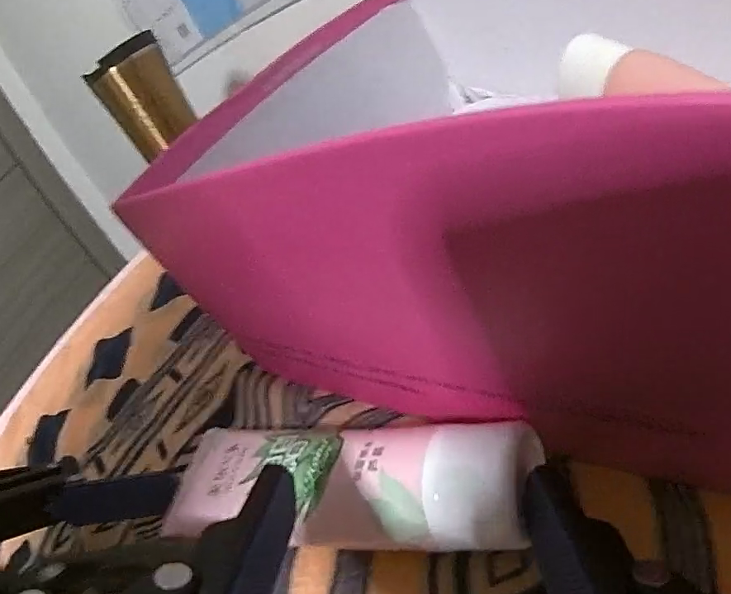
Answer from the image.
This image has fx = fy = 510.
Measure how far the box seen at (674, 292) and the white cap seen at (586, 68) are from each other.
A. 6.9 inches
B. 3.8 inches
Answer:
B
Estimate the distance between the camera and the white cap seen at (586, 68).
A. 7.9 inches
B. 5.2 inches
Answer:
B
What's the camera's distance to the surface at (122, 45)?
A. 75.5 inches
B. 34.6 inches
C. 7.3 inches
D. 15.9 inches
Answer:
D
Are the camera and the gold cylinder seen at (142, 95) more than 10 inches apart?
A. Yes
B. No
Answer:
A
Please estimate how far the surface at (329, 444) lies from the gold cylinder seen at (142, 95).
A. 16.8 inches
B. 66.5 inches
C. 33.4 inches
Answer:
A
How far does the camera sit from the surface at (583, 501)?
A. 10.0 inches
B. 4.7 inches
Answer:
B
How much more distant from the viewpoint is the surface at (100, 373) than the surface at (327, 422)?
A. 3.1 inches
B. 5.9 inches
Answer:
B
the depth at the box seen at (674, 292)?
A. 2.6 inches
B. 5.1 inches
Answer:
A
